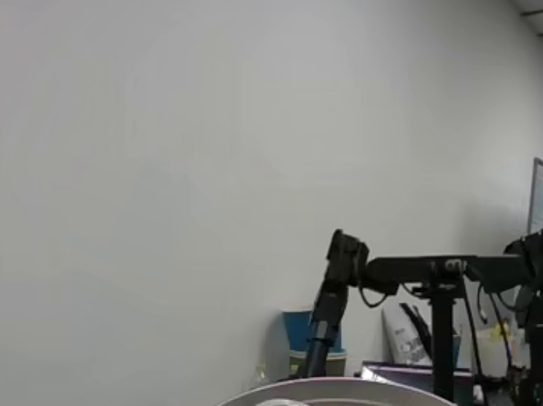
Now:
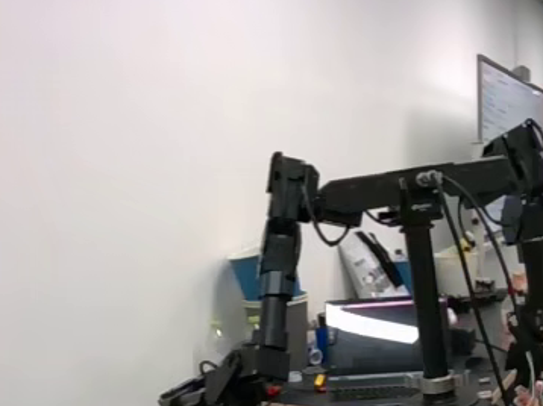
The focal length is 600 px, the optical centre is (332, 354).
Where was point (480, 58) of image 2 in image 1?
[536, 161]
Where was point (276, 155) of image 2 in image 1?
[337, 231]
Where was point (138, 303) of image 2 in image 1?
[197, 339]
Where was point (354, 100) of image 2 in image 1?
[414, 186]
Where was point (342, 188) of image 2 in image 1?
[385, 264]
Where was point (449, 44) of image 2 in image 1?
[511, 145]
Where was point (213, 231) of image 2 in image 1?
[271, 285]
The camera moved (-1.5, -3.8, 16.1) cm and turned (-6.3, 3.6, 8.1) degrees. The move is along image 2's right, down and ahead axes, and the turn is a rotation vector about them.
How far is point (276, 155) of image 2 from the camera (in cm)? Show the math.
Match in image 1: (337, 231)
Lens distortion: small
With the camera's turn undone = (337, 231) rotated by (6.3, -3.6, -8.1) degrees = (276, 163)
Shift in y = 163 − 155 = 8 px, too small to triangulate
Depth by eye ≈ 69.2 cm
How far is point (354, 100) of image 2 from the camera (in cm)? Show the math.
Match in image 1: (414, 186)
Lens distortion: small
With the camera's turn undone = (414, 186) rotated by (6.3, -3.6, -8.1) degrees = (348, 106)
Shift in x = 348 − 354 = -6 px, too small to triangulate
Depth by eye ≈ 247.9 cm
